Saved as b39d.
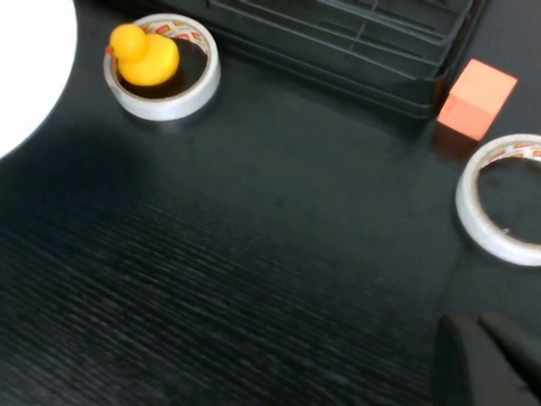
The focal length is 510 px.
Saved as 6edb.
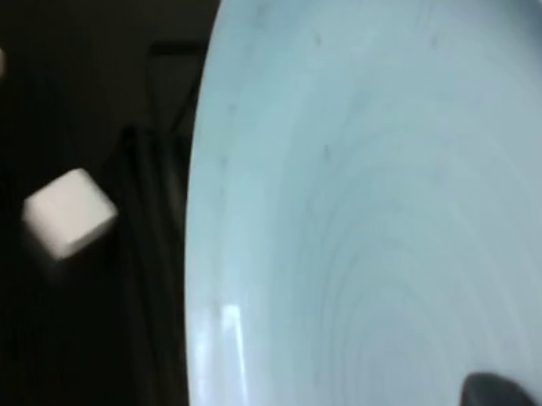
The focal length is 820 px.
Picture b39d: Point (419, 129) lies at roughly 40.5 cm from the camera.
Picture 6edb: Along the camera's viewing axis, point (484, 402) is 10.6 cm out.
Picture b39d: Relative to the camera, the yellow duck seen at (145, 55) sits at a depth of 41.8 cm.
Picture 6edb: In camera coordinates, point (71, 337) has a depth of 44.7 cm.
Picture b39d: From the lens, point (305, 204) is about 38.4 cm away.
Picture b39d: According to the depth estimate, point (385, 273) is 36.1 cm from the camera.
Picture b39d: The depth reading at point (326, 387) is 33.4 cm.
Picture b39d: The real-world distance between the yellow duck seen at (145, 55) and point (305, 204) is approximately 17.9 cm.
